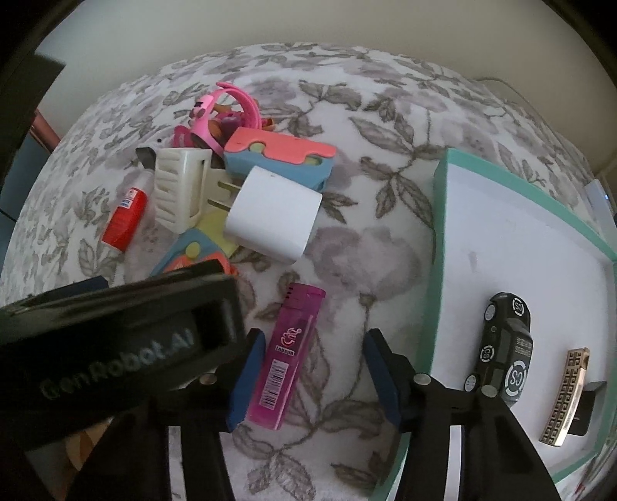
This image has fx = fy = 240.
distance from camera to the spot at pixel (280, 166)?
About 131 mm.
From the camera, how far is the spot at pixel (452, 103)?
About 182 mm.
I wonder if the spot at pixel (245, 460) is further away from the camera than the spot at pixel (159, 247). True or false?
False.
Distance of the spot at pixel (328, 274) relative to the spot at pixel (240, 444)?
About 115 mm.
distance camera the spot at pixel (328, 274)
About 135 mm.
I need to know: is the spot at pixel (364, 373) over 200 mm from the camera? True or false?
False.
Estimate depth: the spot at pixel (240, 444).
About 108 mm.
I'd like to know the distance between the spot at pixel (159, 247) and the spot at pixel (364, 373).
About 161 mm.
